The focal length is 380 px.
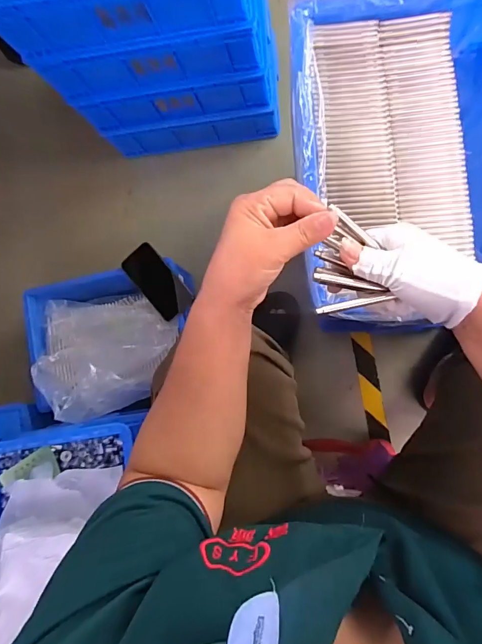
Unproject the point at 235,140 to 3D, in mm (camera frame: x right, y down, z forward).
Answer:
(-2, -434, 926)

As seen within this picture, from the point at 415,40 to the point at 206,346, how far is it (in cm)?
49.0

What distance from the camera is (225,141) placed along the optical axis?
0.94 m

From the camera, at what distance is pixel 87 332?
0.80m

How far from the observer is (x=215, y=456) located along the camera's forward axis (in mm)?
361

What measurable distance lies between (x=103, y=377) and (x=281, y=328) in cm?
34.2

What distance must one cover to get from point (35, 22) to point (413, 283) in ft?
2.33

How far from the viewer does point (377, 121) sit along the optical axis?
0.49m

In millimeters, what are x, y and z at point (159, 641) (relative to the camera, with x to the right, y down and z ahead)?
(-38, 157, 195)

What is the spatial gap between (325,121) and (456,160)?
0.18 meters

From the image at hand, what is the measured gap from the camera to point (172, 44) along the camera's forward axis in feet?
2.22

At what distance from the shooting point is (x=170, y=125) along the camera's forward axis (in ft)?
2.92

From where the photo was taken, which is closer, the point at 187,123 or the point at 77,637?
the point at 77,637

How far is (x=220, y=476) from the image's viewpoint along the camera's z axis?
14.91 inches

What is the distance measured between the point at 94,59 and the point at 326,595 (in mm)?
844

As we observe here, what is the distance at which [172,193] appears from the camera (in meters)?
1.05

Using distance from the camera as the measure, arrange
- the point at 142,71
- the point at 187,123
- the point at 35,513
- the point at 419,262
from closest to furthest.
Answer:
the point at 419,262 → the point at 35,513 → the point at 142,71 → the point at 187,123

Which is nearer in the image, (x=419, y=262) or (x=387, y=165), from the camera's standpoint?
(x=419, y=262)

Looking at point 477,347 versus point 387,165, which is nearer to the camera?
point 477,347

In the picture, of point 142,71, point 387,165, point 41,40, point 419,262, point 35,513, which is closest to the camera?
point 419,262

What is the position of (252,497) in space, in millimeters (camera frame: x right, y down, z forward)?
(16, 184, 405)

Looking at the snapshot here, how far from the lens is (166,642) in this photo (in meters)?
0.20

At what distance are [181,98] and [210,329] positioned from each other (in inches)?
26.29
